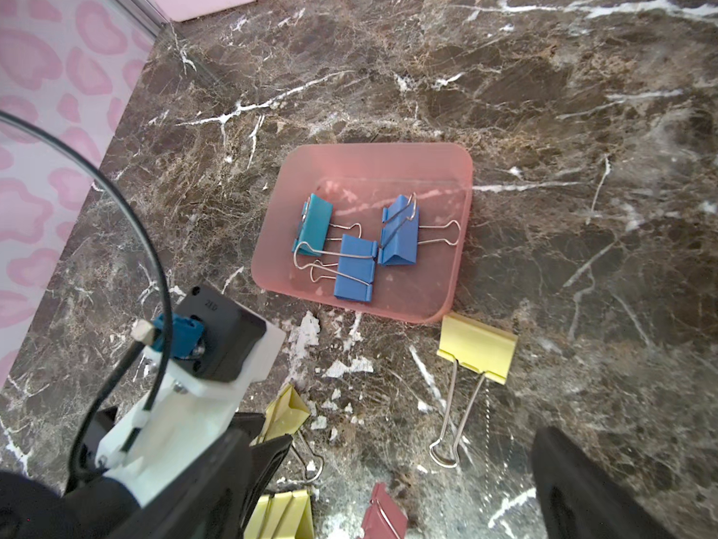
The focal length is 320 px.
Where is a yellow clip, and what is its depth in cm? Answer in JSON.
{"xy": [475, 346], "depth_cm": 22.7}
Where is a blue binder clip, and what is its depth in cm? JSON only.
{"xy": [401, 241], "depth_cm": 26.8}
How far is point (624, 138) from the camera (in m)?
0.244
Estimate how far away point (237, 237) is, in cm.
36.5
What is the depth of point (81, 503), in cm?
12.9
